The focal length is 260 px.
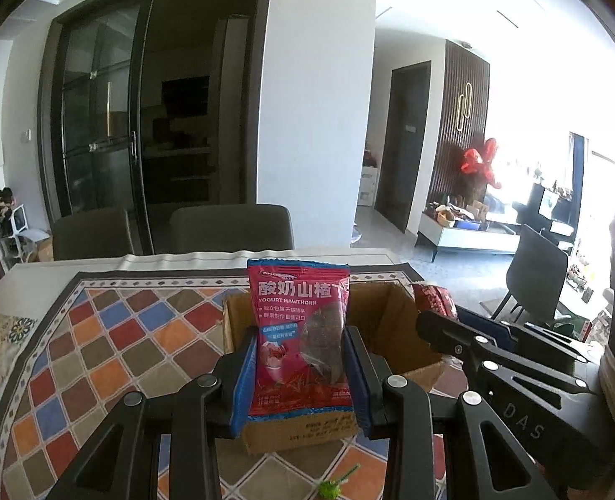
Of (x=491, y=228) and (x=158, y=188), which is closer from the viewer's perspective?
(x=491, y=228)

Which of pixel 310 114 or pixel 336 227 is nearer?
pixel 310 114

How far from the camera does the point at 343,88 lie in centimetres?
119.4

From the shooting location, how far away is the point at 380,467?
0.747 ft

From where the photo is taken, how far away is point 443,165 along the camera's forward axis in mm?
2269

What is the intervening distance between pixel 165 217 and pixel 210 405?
3073 millimetres

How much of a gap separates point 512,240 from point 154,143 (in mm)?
4808

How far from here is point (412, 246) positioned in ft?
8.612

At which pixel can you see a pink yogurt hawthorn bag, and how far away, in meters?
(298,314), 0.116 meters

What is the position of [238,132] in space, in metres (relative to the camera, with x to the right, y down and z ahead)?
(-0.388, -0.680, 1.338)

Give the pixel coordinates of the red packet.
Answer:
[434,299]

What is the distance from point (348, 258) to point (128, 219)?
742 mm

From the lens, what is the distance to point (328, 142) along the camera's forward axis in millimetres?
1327

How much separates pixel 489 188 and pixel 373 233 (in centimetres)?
151.8

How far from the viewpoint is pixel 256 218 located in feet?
2.402

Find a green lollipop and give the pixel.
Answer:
(332, 490)

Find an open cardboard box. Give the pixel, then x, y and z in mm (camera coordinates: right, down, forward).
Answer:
(392, 314), at (123, 91, 347)

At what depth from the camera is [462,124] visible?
2021 mm

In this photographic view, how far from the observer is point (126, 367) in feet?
1.039

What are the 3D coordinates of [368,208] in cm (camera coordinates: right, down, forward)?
(89.8, -61.5, 368.6)

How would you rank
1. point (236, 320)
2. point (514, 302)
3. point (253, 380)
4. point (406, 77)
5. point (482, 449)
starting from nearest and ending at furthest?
point (482, 449), point (253, 380), point (236, 320), point (514, 302), point (406, 77)
